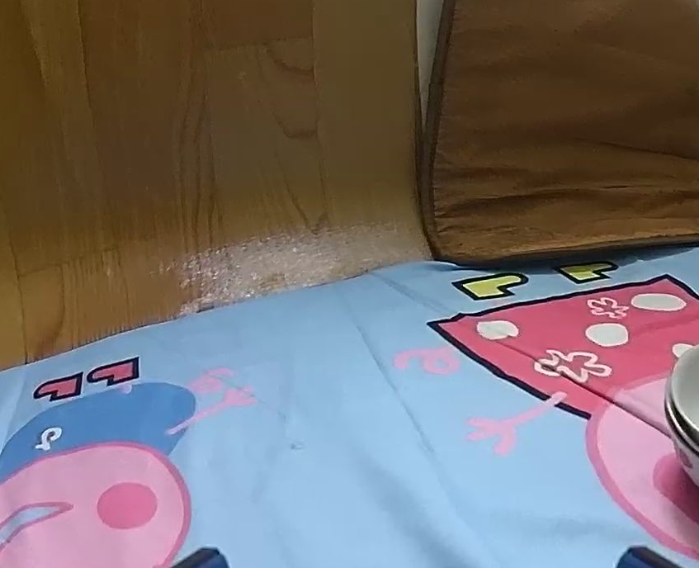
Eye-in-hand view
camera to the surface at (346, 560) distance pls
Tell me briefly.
Somewhere near 22.8 cm.
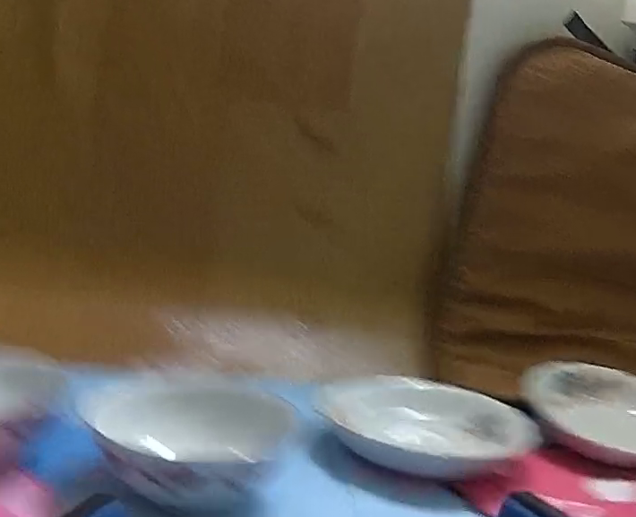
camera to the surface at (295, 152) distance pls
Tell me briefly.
Somewhere near 48.8 cm.
